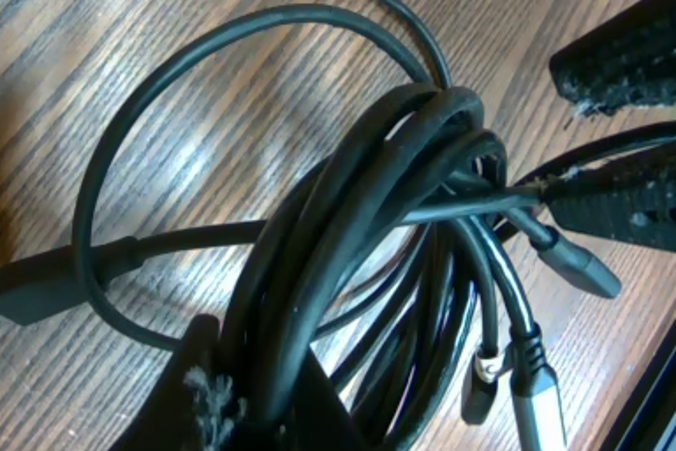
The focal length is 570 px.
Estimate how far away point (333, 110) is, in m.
0.171
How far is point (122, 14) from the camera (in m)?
0.137
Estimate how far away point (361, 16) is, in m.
0.169
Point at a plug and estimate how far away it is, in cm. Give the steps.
Pixel: (534, 388)
Endpoints: (513, 399), (559, 393)
Size in pixels = √((559 - 513)² + (399 - 393)²) = 46 px
Actual size ≈ 1.1 cm
Distance from the camera = focal length · actual size / size in pixels = 570 · 1.1 / 46 = 13.6 cm
